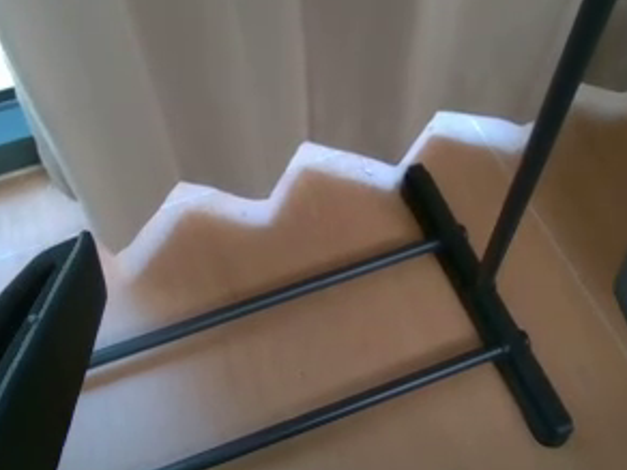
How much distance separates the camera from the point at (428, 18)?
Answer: Roughly 0.856 meters.
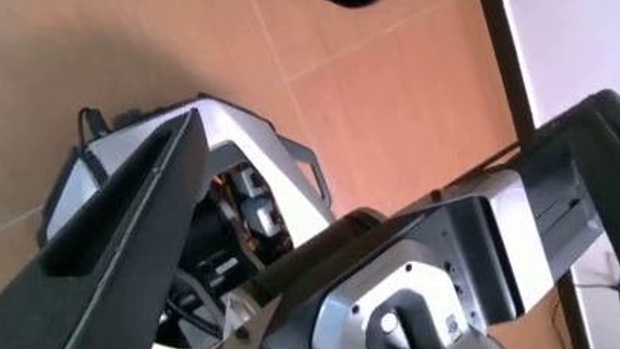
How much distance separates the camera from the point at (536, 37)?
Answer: Roughly 1.593 meters.
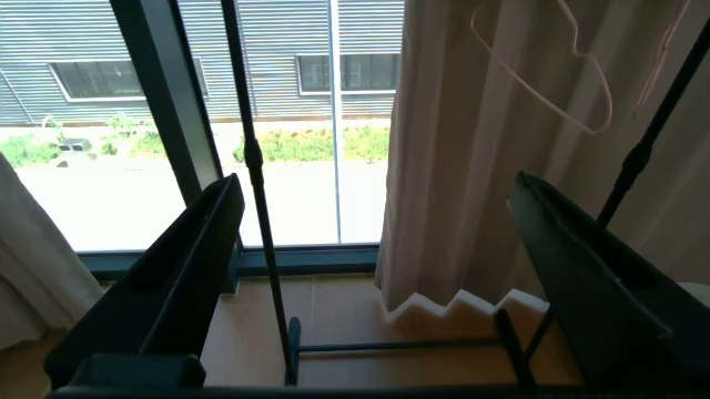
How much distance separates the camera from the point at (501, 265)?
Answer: Roughly 1.273 meters.
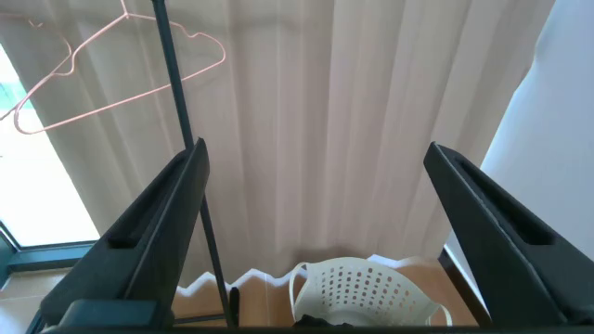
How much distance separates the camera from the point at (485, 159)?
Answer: Roughly 1.137 meters.
